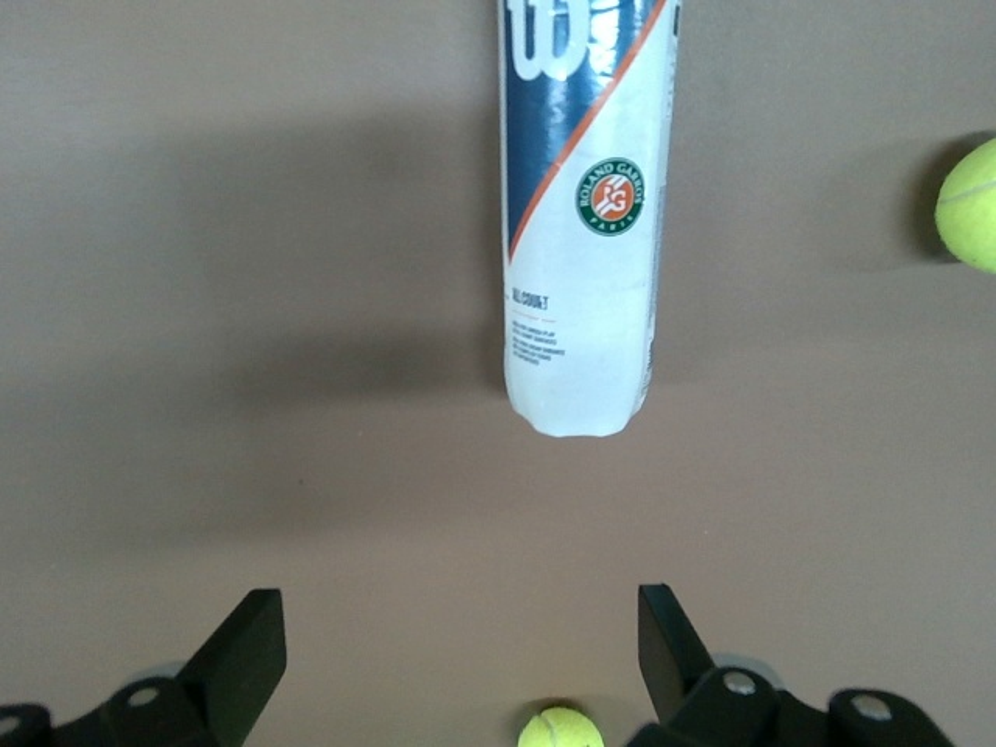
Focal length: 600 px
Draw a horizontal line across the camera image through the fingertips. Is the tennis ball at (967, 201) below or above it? above
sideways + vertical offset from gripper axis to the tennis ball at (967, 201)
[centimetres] right 23 centimetres, up 13 centimetres
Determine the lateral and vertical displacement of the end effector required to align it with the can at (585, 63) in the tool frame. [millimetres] right 43 millimetres, up 167 millimetres
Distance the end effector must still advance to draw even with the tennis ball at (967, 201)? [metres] approximately 0.13 metres
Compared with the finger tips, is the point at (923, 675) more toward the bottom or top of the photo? bottom
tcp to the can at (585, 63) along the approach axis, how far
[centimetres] approximately 8 centimetres
